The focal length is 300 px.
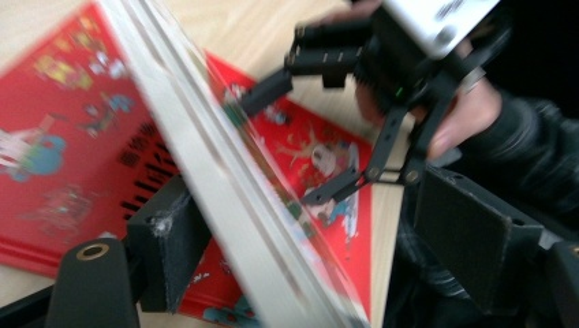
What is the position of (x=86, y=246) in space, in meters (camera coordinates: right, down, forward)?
(-0.045, 0.018, 0.066)

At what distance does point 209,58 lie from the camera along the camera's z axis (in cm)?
23.3

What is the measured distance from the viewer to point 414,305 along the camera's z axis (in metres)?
0.28

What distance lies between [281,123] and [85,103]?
0.422 ft

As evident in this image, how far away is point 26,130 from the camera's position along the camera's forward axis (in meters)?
0.14

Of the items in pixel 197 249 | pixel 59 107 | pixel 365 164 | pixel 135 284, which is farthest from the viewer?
pixel 365 164

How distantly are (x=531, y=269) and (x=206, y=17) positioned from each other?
11.31 inches

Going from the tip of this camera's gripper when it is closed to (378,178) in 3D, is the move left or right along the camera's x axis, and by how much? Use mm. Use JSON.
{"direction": "right", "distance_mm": 45}

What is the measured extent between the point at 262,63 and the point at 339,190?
0.15 meters

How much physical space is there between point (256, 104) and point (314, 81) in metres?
0.11

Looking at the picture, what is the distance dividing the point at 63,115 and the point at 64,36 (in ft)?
0.19

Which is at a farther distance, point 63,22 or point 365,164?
point 365,164

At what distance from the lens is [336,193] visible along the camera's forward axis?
187 millimetres

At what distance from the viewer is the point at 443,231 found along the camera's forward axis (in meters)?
0.09

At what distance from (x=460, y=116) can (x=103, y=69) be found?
0.781 feet

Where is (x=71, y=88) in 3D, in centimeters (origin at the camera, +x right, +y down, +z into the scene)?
(-12.3, -4.3, 16.6)

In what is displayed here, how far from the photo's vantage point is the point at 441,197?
0.09 m

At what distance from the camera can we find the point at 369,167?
18.0 centimetres

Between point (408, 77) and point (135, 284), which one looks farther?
point (408, 77)

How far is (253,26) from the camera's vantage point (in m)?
0.29

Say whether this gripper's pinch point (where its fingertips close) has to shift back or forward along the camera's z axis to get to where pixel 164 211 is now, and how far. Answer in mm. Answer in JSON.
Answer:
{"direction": "back", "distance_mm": 43}

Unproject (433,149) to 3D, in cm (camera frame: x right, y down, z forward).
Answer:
(9.3, -0.9, 19.1)

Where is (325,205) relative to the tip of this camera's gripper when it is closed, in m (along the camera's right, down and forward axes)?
(0.017, 0.023, 0.102)

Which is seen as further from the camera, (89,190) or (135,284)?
(89,190)

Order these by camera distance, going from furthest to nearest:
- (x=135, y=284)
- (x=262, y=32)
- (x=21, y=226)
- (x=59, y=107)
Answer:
(x=262, y=32), (x=59, y=107), (x=21, y=226), (x=135, y=284)

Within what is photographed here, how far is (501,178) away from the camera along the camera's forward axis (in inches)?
12.83

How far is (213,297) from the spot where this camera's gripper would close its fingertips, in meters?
0.09
